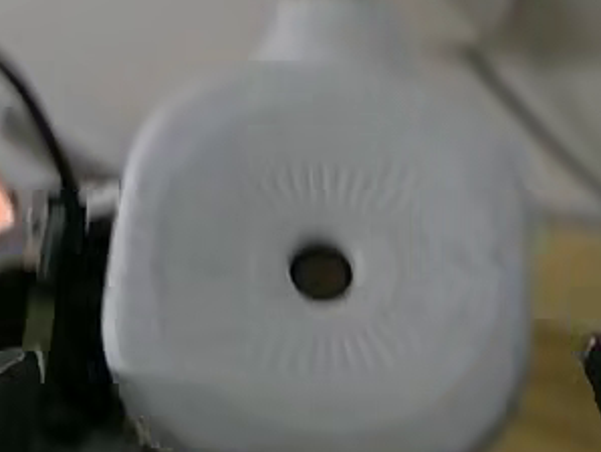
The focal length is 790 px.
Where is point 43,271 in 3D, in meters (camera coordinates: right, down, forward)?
(-0.068, 0.012, 0.203)

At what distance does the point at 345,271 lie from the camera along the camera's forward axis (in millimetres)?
107

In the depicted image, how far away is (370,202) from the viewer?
0.107 meters

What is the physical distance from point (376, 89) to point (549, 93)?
26.9 cm

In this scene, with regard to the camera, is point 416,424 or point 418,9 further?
point 418,9

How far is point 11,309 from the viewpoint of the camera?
0.662 feet

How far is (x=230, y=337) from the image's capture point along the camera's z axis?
10.2 cm

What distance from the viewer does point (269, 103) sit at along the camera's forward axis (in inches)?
4.35

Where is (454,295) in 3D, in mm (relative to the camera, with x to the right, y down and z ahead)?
(19, 9, 102)

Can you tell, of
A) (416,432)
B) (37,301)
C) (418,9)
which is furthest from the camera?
(418,9)

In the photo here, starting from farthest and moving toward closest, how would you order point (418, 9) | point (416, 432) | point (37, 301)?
1. point (418, 9)
2. point (37, 301)
3. point (416, 432)

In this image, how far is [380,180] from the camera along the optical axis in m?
0.108

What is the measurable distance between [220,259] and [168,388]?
0.019 metres

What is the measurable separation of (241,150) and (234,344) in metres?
0.027

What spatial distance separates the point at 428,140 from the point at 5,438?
0.066 metres

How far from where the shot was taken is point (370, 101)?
0.111 metres

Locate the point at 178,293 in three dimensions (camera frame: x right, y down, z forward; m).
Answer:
(-0.016, 0.009, 0.104)

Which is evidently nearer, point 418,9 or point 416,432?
point 416,432

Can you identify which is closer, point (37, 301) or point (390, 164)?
point (390, 164)

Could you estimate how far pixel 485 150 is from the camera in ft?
0.355

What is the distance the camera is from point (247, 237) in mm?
107

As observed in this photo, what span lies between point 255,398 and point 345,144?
0.120 ft

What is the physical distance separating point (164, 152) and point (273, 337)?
0.097ft
